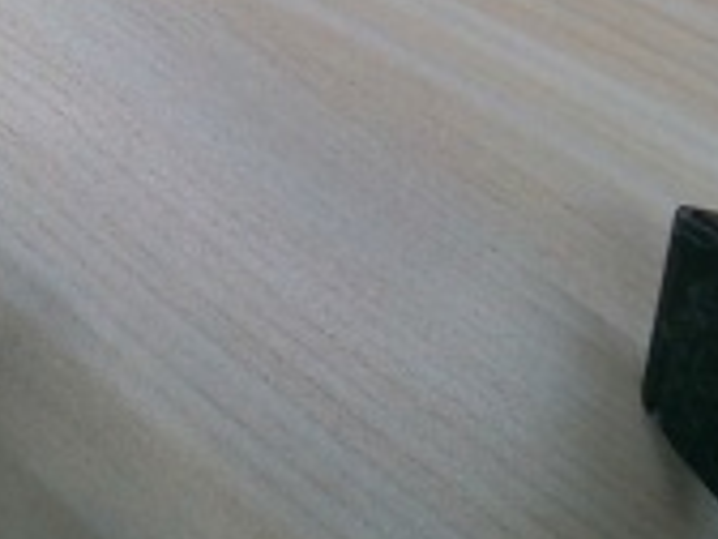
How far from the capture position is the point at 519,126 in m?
0.12

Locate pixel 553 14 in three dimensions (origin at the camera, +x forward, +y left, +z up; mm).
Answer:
(131, -26, 35)

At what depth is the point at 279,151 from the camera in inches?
4.58

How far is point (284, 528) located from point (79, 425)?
0.02 metres

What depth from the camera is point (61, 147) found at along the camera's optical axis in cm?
11.2

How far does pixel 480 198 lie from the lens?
0.386ft

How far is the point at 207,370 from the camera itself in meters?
0.10

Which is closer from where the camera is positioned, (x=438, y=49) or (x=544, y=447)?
(x=544, y=447)

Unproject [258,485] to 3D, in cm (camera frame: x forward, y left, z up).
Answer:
(10.0, 1.1, -2.3)

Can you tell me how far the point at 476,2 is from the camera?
13.1 cm

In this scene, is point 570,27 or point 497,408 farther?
point 570,27

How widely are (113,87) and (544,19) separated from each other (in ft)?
0.20

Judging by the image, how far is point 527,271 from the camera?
0.375 feet

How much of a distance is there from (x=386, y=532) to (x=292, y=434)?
0.01m

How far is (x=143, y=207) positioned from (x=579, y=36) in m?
0.06

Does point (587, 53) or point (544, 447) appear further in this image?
point (587, 53)

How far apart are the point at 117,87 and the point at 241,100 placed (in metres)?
0.02

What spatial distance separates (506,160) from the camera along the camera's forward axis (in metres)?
0.12

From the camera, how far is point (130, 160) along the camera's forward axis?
11.3cm

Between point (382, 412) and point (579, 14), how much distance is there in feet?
0.21

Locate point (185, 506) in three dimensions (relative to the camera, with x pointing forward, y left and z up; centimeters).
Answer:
(9.7, 1.8, -2.5)
